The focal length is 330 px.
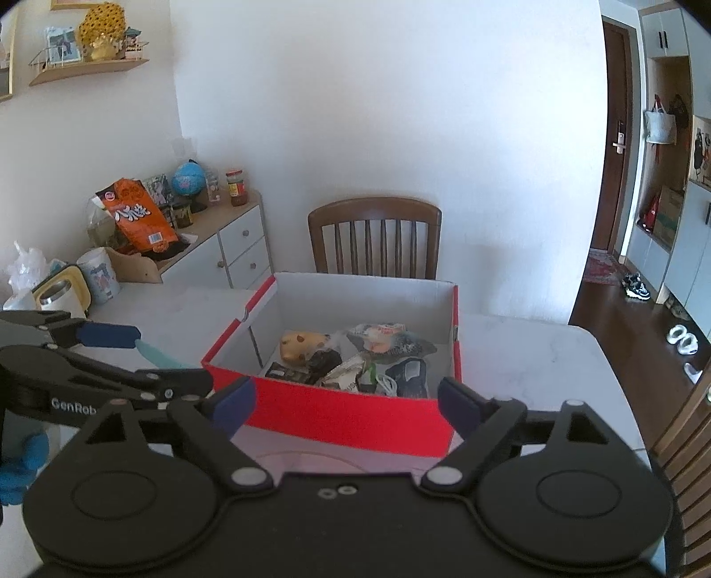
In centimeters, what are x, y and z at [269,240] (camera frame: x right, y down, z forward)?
(-33.2, -26.3, 133.2)

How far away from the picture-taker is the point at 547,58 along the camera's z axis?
690mm

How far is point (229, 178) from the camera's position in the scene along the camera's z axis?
1.11 metres

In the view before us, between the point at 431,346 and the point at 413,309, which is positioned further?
the point at 413,309

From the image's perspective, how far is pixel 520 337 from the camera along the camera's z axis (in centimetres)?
49.3

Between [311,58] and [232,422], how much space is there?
3.858 ft

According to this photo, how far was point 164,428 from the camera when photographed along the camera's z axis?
76 mm

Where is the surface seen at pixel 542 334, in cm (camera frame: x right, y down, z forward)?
(32.9, 5.2, 49.3)

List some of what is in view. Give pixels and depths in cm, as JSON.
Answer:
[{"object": "orange snack bag", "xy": [137, 214], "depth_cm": 69.2}, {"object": "box", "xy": [355, 414], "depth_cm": 31.3}, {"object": "white drawer cabinet", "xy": [231, 249], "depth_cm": 106.7}]

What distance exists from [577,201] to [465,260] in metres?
0.49

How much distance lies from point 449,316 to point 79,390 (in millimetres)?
448

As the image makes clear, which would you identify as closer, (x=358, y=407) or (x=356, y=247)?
(x=358, y=407)

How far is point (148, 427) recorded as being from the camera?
0.243ft

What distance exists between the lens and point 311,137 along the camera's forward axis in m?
1.06

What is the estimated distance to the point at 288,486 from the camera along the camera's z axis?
54 millimetres

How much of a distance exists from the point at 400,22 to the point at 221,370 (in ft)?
3.60

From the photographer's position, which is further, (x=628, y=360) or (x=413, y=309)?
(x=628, y=360)

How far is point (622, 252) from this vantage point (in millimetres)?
2140
